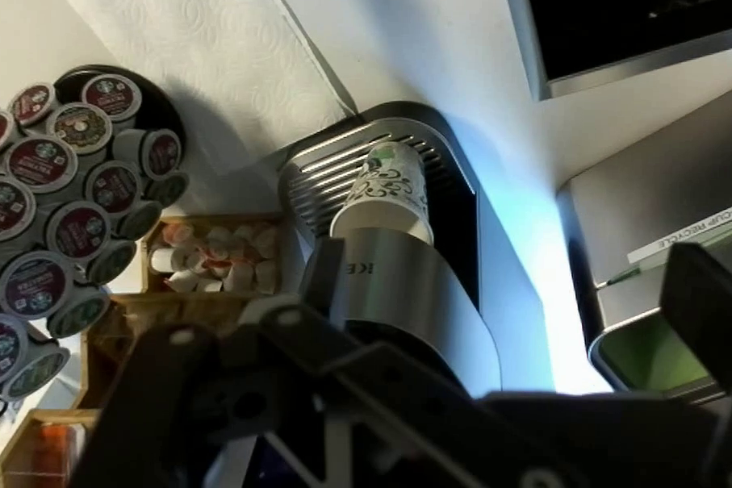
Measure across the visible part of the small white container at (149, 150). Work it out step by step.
Actual size ≈ 4.4 cm
Edge pixels: (147, 131), (147, 177)
Apparent size = 177 − 131 = 46 px
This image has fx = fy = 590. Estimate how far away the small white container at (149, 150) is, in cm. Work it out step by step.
Depth = focal length × actual size / apparent size = 590 × 4.4 / 46 = 56.4 cm
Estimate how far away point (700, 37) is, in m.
0.52
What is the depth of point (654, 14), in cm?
51.5
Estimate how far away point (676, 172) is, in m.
0.52
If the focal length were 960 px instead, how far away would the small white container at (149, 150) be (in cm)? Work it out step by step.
Depth = focal length × actual size / apparent size = 960 × 4.4 / 46 = 91.8 cm
